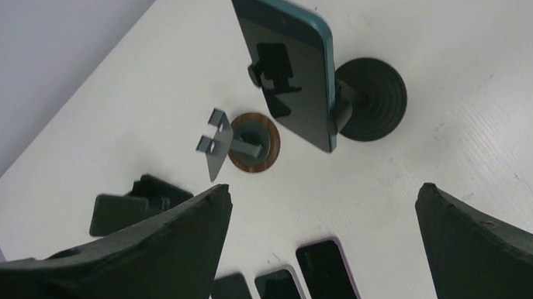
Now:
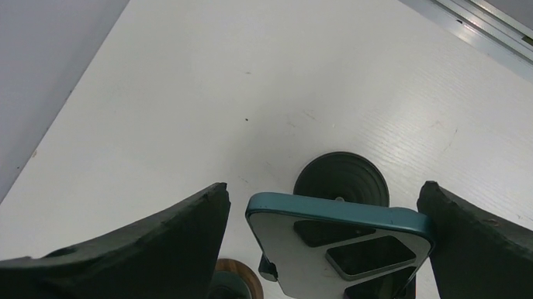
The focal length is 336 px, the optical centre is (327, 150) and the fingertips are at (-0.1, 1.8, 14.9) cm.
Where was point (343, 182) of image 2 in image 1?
[371, 83]
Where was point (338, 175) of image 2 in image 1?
[368, 77]
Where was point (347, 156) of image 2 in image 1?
[384, 65]
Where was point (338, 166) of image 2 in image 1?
[373, 68]
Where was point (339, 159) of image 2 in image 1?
[375, 64]
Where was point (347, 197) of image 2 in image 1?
[368, 98]
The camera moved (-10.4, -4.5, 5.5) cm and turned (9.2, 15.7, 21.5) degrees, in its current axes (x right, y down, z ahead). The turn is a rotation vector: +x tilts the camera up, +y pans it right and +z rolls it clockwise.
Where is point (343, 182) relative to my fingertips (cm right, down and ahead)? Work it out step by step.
Same point in image 1: (371, 83)
Lens distortion: small
Without the rotation = (371, 83) rotated by (-9.2, -15.7, -21.5) degrees = (263, 142)
Shift in x = 263 - 343 = -80 px
Pixels from centre = 263 - 327 = -64 px
Depth = (focal length * move right - pixels from centre * move ahead) / shift = (336 * (-10.4) - (-64) * 5.5) / (-80) = (-3494.4 - (-352)) / (-80) = -3142.4 / (-80) = 39.3 cm
Right of the camera = (x - centre x) * depth / focal length = (343 - 327) * 39.3 / 336 = 1.9 cm
Down from the camera = (y - centre y) * depth / focal length = (182 - 150) * 39.3 / 336 = 3.7 cm
Offset = (right, down, depth) - fingertips = (1.9, 3.7, 39.3) - (-0.1, 1.8, 14.9) = (2.0, 1.9, 24.4) cm
Between the fingers? no
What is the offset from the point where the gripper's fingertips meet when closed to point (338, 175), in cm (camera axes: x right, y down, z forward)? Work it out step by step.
Same point in image 1: (368, 77)
Lens distortion: small
Without the rotation = (368, 77) rotated by (-9.2, -15.7, -21.5) degrees = (258, 138)
Shift in x = 258 - 338 = -80 px
Pixels from centre = 258 - 327 = -69 px
Depth = (focal length * move right - pixels from centre * move ahead) / shift = (336 * (-10.4) - (-69) * 5.5) / (-80) = (-3494.4 - (-379.5)) / (-80) = -3114.9 / (-80) = 38.9 cm
Right of the camera = (x - centre x) * depth / focal length = (338 - 327) * 38.9 / 336 = 1.3 cm
Down from the camera = (y - centre y) * depth / focal length = (175 - 150) * 38.9 / 336 = 2.9 cm
Offset = (right, down, depth) - fingertips = (1.3, 2.9, 38.9) - (-0.1, 1.8, 14.9) = (1.4, 1.1, 24.0) cm
Between the fingers? no
